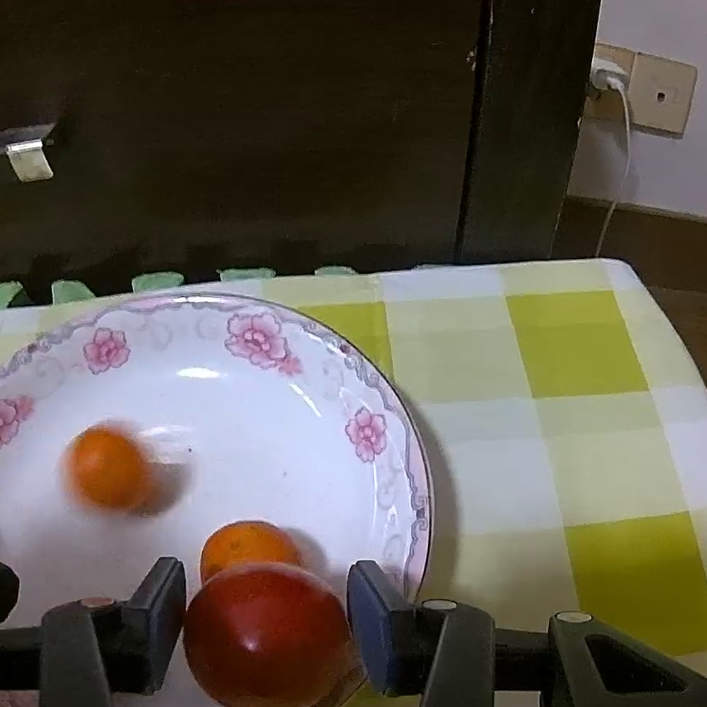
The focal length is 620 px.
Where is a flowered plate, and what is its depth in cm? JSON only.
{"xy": [260, 413], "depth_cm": 23.6}
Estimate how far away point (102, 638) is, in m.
0.097
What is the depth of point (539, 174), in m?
0.237
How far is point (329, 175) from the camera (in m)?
0.255
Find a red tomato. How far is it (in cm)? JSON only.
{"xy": [265, 628], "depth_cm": 12.0}
